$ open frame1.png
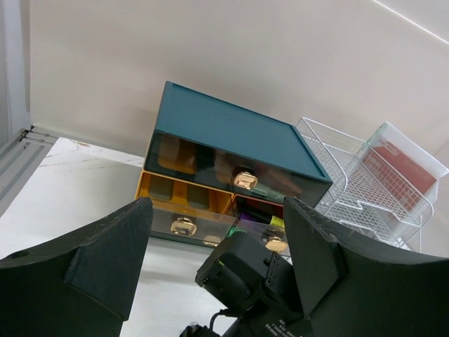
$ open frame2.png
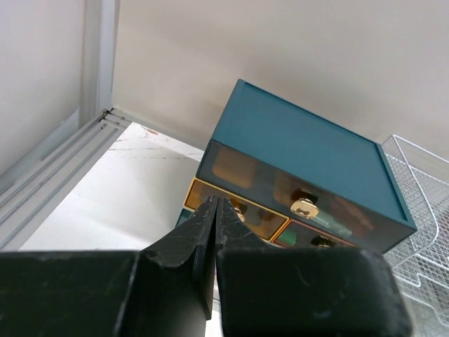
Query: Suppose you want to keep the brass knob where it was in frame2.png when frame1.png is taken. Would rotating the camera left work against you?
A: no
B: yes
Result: A: no
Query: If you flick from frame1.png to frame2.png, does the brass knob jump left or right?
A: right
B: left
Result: A: right
